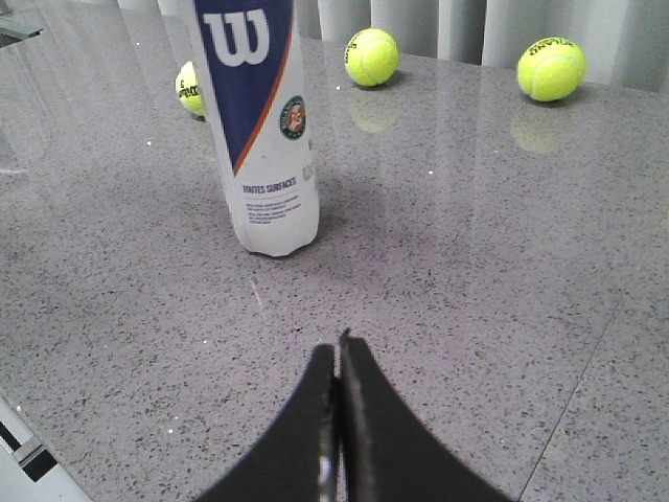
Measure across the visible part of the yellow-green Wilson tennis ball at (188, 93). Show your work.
Physical size ≈ 5.1 cm
Opposite edges: (182, 67), (193, 112)
Size in pixels = √((193 − 182)² + (112 − 67)²) = 46 px
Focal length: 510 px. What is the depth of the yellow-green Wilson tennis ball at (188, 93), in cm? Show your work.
Distance from the camera = focal length × physical size / size in pixels = 510 × 5.1 / 46 = 56.5 cm
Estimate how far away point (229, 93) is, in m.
0.305
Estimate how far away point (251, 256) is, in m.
0.401
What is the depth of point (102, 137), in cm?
61.2
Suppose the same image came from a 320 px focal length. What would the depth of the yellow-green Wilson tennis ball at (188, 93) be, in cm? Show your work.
Distance from the camera = focal length × physical size / size in pixels = 320 × 5.1 / 46 = 35.5 cm
